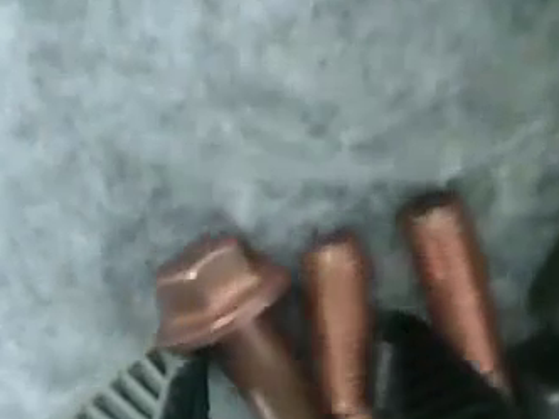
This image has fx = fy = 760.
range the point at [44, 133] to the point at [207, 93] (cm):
2.4
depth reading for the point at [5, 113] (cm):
10.9
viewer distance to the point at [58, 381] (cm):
12.7
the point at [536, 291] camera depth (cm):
12.3
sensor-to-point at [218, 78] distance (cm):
10.8
